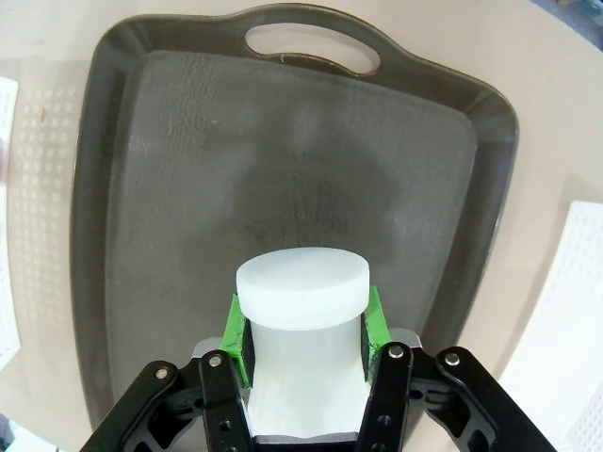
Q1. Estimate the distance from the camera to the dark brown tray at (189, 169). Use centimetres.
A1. 21.6 centimetres

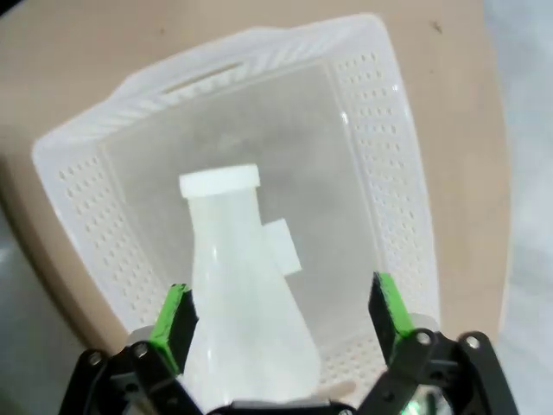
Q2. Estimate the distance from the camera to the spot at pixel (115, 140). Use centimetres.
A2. 21.0 centimetres

